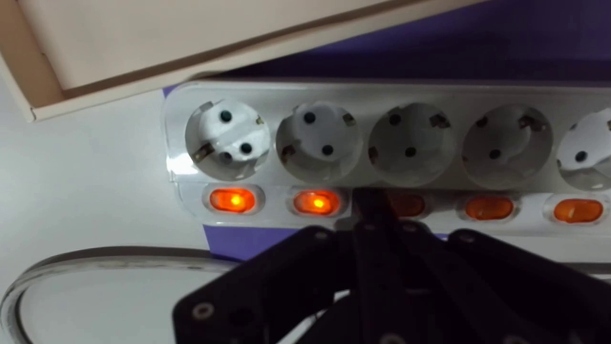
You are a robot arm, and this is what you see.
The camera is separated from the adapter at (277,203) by 17.4 centimetres.
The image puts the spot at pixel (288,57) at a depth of 18.4 centimetres.
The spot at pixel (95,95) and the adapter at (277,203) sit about 10.1 centimetres from each other.
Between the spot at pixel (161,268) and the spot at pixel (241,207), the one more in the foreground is the spot at pixel (241,207).
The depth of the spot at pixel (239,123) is 17.5 centimetres.
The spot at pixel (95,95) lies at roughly 16.7 centimetres from the camera.
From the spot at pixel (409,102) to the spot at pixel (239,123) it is 8.2 centimetres.
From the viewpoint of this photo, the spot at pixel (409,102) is 15.2 centimetres away.
